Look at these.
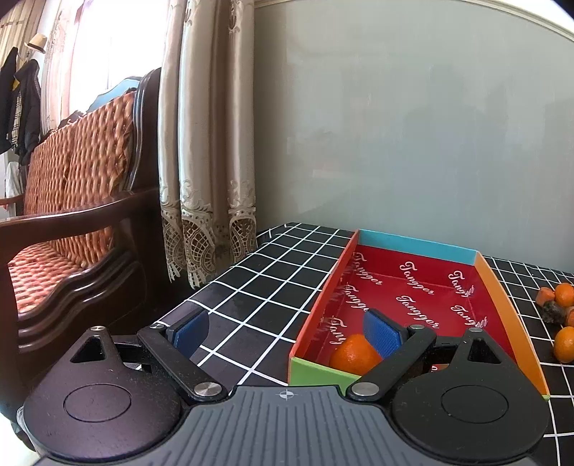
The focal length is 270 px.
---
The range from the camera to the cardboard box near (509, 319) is 16.3 cm.
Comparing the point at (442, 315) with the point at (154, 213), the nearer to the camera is the point at (442, 315).
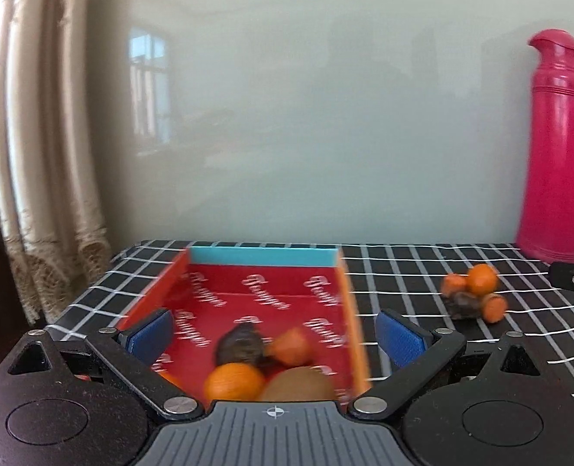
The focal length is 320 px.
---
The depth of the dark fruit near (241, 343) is 23.9 cm.
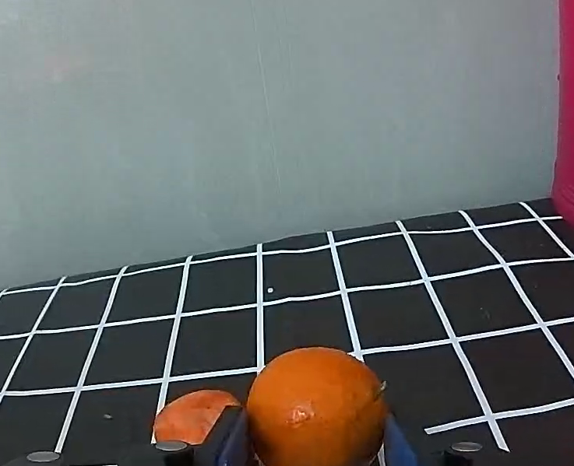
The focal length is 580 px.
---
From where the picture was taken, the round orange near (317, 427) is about 13.8 cm away.
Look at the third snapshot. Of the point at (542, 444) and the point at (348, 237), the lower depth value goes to the point at (542, 444).
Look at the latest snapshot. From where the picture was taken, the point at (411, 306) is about 25.1 cm away.
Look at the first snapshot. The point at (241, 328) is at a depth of 24.4 cm.
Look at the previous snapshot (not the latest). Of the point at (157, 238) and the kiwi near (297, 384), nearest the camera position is the kiwi near (297, 384).
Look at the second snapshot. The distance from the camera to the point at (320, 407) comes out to 6.1 cm.
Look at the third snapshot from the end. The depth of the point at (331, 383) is 12.5 cm.
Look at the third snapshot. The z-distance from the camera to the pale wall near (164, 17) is 30.8 cm.
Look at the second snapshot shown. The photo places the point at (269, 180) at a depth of 53.5 cm.
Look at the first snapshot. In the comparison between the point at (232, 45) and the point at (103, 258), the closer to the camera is the point at (232, 45).
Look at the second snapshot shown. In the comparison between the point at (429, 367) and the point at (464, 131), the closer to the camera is the point at (429, 367).
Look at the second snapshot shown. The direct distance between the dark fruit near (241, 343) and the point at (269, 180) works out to 34.3 cm.
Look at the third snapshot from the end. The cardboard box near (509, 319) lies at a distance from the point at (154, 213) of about 67.2 cm.
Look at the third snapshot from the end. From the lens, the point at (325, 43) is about 44.2 cm away.
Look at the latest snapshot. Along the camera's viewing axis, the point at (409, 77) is 32.9 cm out.
